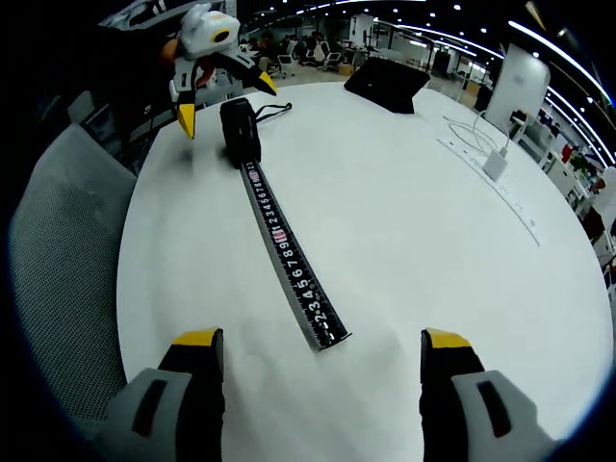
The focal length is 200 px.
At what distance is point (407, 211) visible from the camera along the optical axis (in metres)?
0.22

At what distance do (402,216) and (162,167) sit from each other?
39.2 cm

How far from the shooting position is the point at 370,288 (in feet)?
0.55

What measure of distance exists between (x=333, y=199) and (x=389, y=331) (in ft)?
0.48

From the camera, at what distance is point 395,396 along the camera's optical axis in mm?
114

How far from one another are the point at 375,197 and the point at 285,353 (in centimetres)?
18.7

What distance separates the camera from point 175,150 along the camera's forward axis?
308 millimetres

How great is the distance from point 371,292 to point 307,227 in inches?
3.42

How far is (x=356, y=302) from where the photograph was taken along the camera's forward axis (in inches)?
6.31

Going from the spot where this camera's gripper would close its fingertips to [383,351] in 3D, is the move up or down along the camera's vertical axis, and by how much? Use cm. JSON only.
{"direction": "down", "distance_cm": 2.9}

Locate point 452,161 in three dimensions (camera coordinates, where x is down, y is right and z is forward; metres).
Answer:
(-0.139, 0.251, 0.295)

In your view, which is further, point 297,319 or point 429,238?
point 429,238

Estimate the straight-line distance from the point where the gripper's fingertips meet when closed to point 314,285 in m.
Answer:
0.04

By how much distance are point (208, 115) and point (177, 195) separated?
1.056 feet

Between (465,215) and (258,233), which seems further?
(465,215)

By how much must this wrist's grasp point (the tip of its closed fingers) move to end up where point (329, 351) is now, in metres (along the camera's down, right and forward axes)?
(0.025, 0.007, 0.012)

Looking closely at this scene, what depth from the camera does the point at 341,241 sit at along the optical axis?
0.19 metres

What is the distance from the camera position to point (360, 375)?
12.6cm

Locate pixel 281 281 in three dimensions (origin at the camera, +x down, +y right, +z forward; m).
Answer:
(0.038, -0.029, 0.169)

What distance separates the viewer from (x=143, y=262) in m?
0.17

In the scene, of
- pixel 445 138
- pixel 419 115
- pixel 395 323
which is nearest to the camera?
pixel 395 323

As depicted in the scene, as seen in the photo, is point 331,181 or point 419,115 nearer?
point 331,181

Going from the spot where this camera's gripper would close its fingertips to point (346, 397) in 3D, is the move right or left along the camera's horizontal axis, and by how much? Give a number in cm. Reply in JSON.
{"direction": "right", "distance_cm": 1.9}

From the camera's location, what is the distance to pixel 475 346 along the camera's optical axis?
12.8 cm

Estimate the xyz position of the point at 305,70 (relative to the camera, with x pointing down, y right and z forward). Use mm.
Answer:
(-3954, -240, 3675)

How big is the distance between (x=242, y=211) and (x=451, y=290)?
0.770ft

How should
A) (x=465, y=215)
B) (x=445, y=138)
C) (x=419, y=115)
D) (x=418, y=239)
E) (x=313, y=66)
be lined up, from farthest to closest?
(x=313, y=66), (x=419, y=115), (x=445, y=138), (x=465, y=215), (x=418, y=239)
